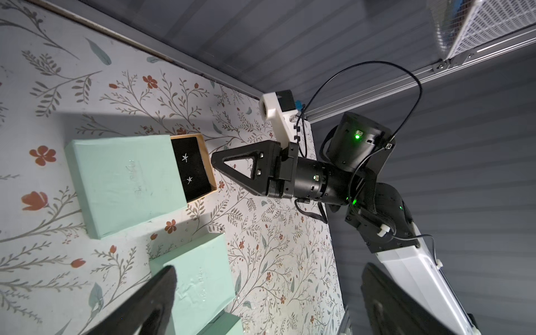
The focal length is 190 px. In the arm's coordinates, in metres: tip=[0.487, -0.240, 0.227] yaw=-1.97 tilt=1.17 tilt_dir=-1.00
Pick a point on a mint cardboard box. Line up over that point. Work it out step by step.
Mint cardboard box: pixel (125, 176)
Spot straight below the gripper: (119, 262)
Gap right in the image ≈ -0.027 m (as if seen from straight overhead; perspective puts the point's pixel right of the landing spot)
Gap up in the image ≈ 0.079 m
Image right, in the arm's axes = (cos(yaw), sin(yaw)) = (cos(-1.97), sin(-1.97)) = (-0.389, -0.921)
Image up, in the arm's axes = (-sin(yaw), cos(yaw)) = (0.921, -0.389)
Move = gap right * image right + gap up * image up = -0.027 * (-0.389, -0.921) + 0.079 * (0.921, -0.389) = (0.083, -0.006) m
Goal = tip + move = (0.487, -0.240) + (0.083, -0.006) = (0.570, -0.246) m
Distance to move = sqrt(0.083^2 + (-0.006)^2) = 0.083 m
Lined up already (within 0.02 m)? 0.083 >= 0.02, so no
